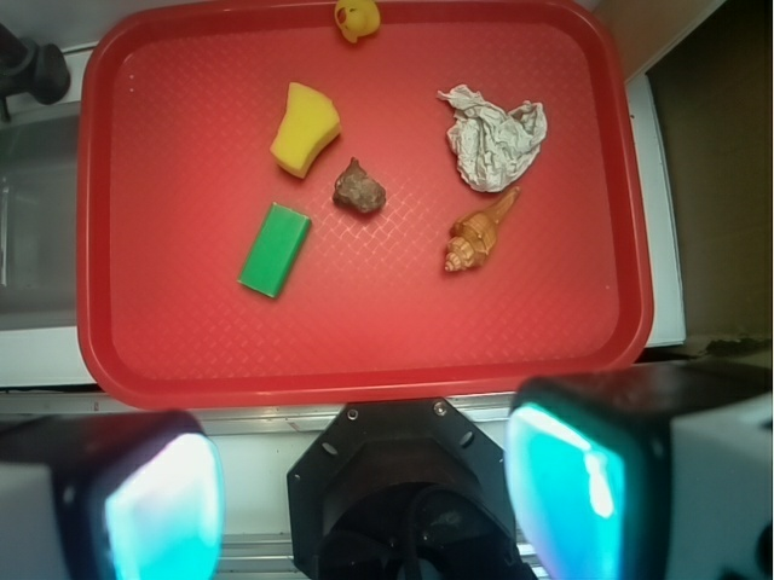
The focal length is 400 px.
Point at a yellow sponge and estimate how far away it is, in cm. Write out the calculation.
Pixel: (310, 126)
Endpoints: (294, 174), (319, 92)
Size in the image = sqrt((319 - 294)^2 + (174 - 92)^2) = 86 px
Physical size: about 6.0 cm
Depth = focal length * physical size / size in the image = 400 * 6.0 / 86 = 27.9 cm
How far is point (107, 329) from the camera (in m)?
0.276
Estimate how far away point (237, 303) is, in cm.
28.3
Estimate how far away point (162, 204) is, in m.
0.286
